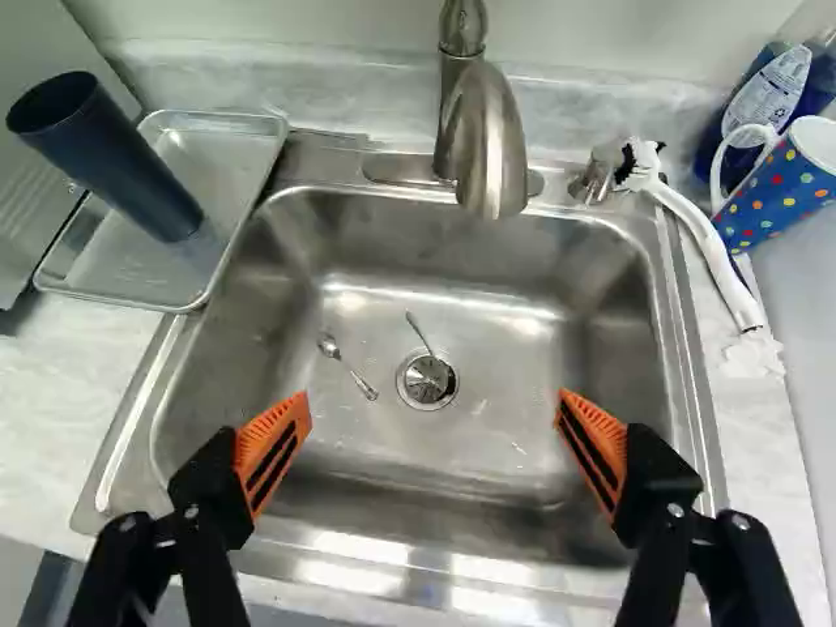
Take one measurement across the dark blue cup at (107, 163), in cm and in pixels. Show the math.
True size ≈ 7.7 cm
Opposite edges: (88, 188), (136, 130)
Size in pixels = √((136 − 88)² + (188 − 130)²) = 75 px
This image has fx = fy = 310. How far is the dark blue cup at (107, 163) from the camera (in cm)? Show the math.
Depth = focal length × true size / size in pixels = 310 × 7.7 / 75 = 31.8 cm
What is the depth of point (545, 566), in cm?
27.7
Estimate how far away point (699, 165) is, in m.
0.409
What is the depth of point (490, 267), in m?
0.540
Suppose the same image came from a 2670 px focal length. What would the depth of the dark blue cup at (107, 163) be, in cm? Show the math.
Depth = focal length × true size / size in pixels = 2670 × 7.7 / 75 = 274.1 cm
